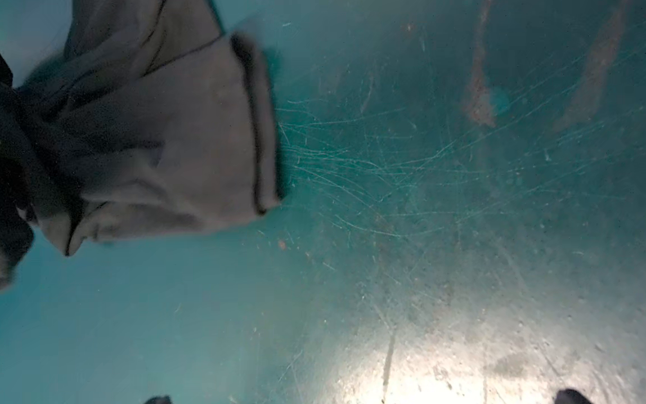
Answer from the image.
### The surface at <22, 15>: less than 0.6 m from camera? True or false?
true

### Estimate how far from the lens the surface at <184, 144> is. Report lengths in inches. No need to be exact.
10

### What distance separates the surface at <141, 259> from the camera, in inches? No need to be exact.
12

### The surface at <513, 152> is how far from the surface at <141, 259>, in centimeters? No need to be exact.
27

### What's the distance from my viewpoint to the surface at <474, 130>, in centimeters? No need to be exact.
17

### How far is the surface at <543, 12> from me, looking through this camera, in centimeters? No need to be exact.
15

